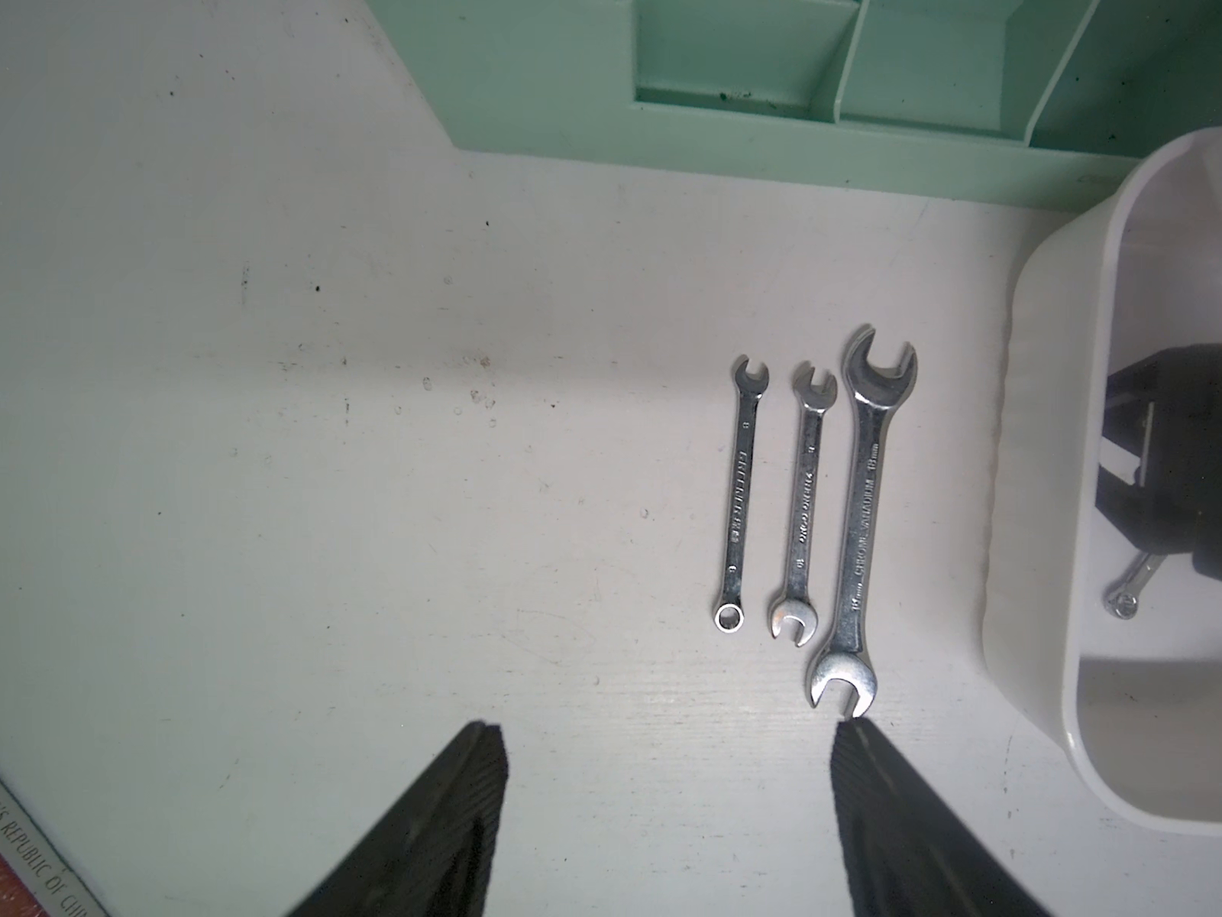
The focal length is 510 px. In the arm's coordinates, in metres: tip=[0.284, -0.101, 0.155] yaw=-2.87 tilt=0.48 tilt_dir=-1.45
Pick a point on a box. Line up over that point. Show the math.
Box: pixel (1042, 396)
Where the gripper would land: (651, 567)
Gap right in the image: about 0.164 m
Gap up in the image: about 0.073 m
Image right, in the arm's axes = (cos(yaw), sin(yaw)) = (cos(-2.87), sin(-2.87)) = (-0.963, -0.268)
Image up, in the arm's axes = (-sin(yaw), cos(yaw)) = (0.268, -0.963)
Move = gap right * image right + gap up * image up = 0.164 * (-0.963, -0.268) + 0.073 * (0.268, -0.963) = (-0.138, -0.114) m
New position = tip + move = (0.284, -0.101) + (-0.138, -0.114) = (0.146, -0.215) m
Length of the move = sqrt((-0.138)^2 + (-0.114)^2) = 0.179 m
Lined up before moving (within 0.02 m)? 0.179 >= 0.02, so no
